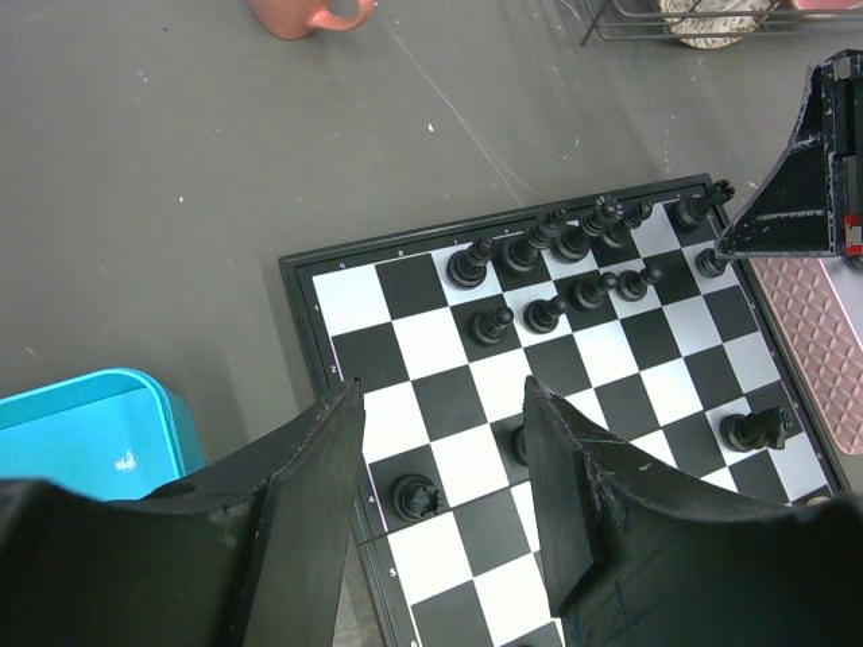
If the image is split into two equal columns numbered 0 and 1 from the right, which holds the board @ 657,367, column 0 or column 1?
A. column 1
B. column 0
B
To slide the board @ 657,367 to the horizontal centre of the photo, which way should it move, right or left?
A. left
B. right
A
